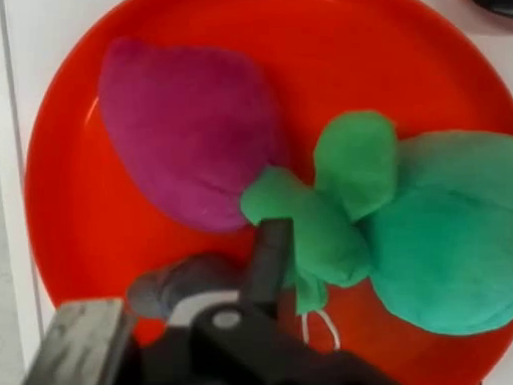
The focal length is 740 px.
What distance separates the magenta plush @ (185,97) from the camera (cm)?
23cm
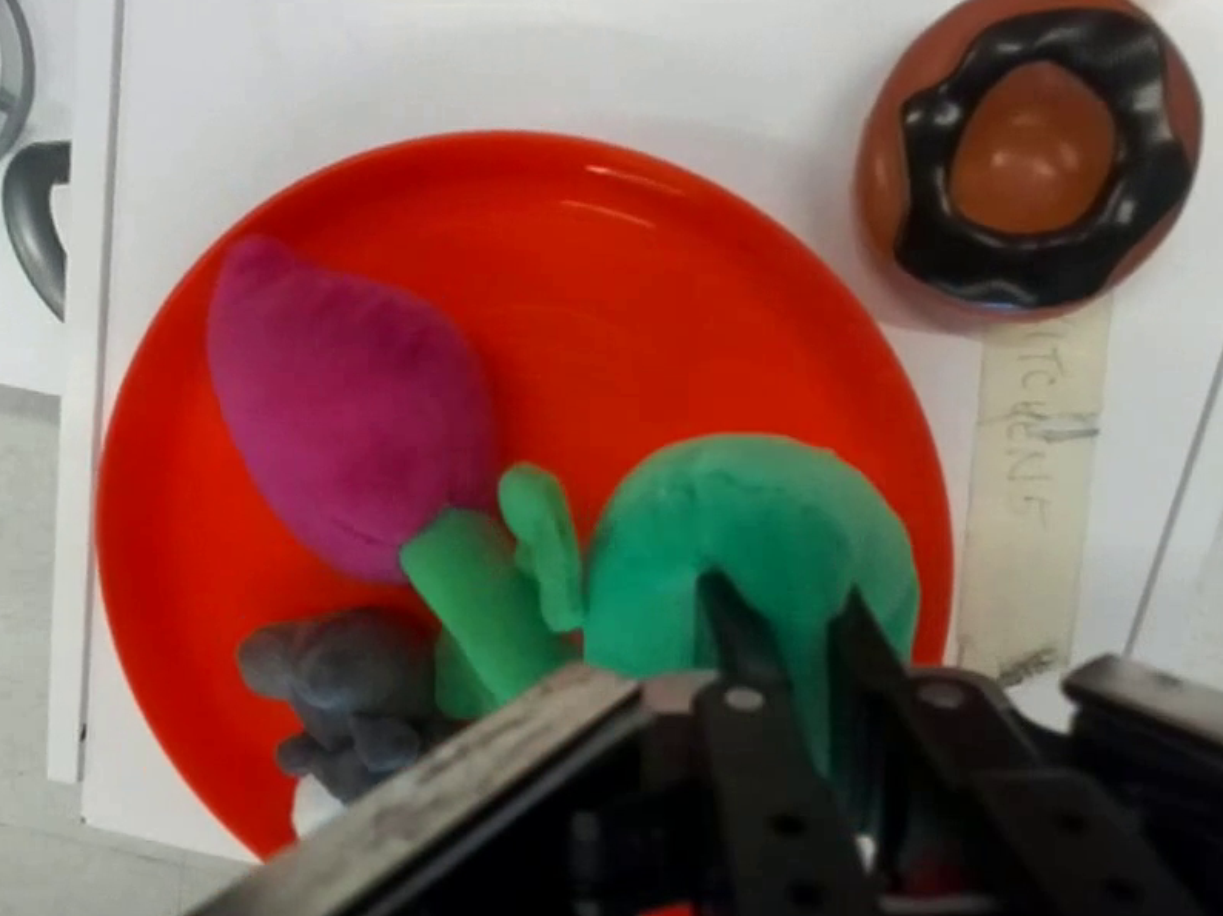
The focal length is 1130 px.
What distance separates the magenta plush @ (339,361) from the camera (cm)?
21cm
